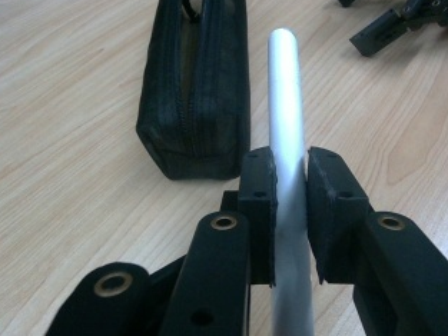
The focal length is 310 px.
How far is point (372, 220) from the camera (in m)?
0.07
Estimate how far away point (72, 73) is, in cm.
28.0
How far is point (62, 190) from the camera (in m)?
0.21
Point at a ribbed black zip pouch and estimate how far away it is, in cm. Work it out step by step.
Location: (193, 110)
Edges: (143, 85), (248, 85)
Apparent size = 248 − 143 = 105 px
True size ≈ 6.0 cm
Distance = focal length × true size ÷ apparent size = 310 × 6.0 ÷ 105 = 17.7 cm
